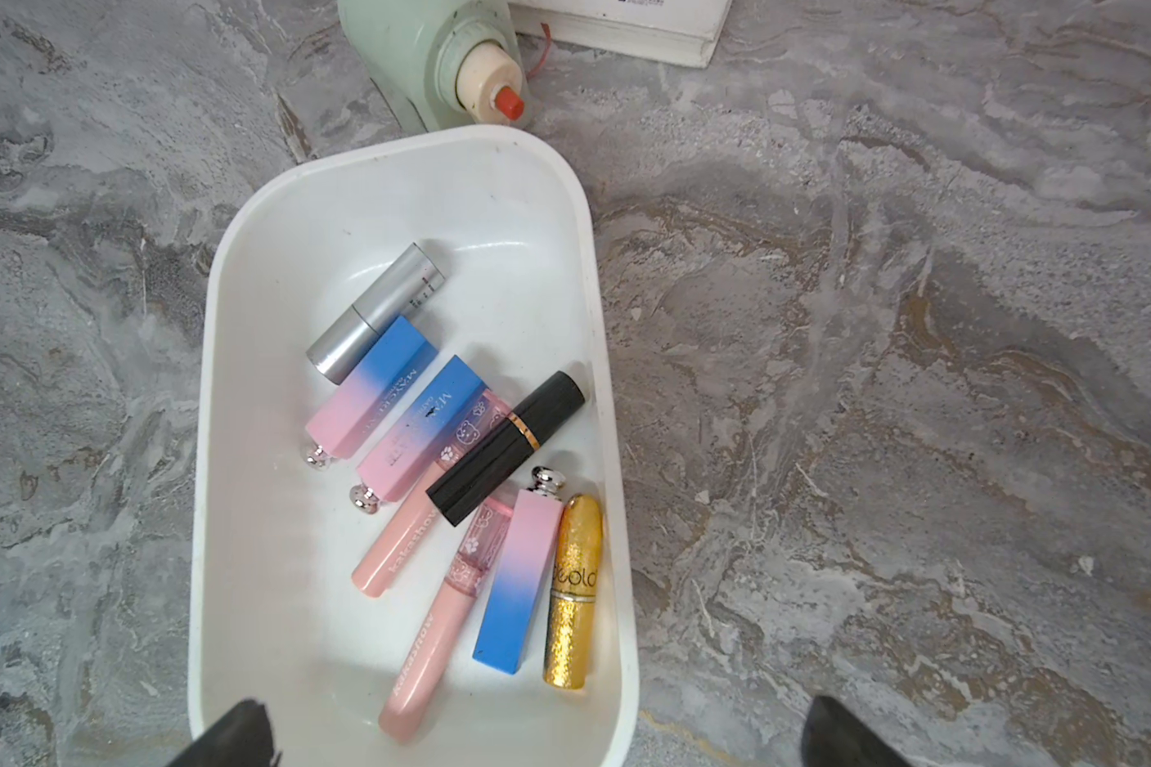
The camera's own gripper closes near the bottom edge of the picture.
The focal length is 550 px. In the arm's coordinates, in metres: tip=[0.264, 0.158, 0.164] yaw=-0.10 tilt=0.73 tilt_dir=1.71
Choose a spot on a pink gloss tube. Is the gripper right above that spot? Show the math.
Pink gloss tube: pixel (421, 672)
Spot straight below the gripper: (618, 632)
Error right in the picture ≈ -0.086 m
Error up in the picture ≈ -0.017 m
Picture right, in the arm's axes = (cos(yaw), sin(yaw)) = (cos(-0.10), sin(-0.10)) = (0.995, -0.100)
Picture up, in the arm's axes = (-sin(yaw), cos(yaw)) = (0.100, 0.995)
Move = error right × picture right + error up × picture up = -0.086 × (0.995, -0.100) + (-0.017) × (0.100, 0.995) = (-0.087, -0.008) m
New position = tip + move = (0.264, 0.158) + (-0.087, -0.008) = (0.177, 0.150) m
Distance to move = √((-0.087)² + (-0.008)²) = 0.087 m
Lined up (within 0.02 m)? 0.087 ≥ 0.02, so no
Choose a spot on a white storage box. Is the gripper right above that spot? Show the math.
White storage box: pixel (514, 757)
Spot straight below the gripper: (618, 632)
Error right in the picture ≈ -0.043 m
Error up in the picture ≈ -0.045 m
Picture right, in the arm's axes = (cos(yaw), sin(yaw)) = (cos(-0.10), sin(-0.10)) = (0.995, -0.100)
Picture up, in the arm's axes = (-sin(yaw), cos(yaw)) = (0.100, 0.995)
Move = error right × picture right + error up × picture up = -0.043 × (0.995, -0.100) + (-0.045) × (0.100, 0.995) = (-0.047, -0.040) m
New position = tip + move = (0.264, 0.158) + (-0.047, -0.040) = (0.217, 0.118) m
Distance to move = √((-0.047)² + (-0.040)²) = 0.062 m
Lined up (within 0.02 m)? 0.062 ≥ 0.02, so no
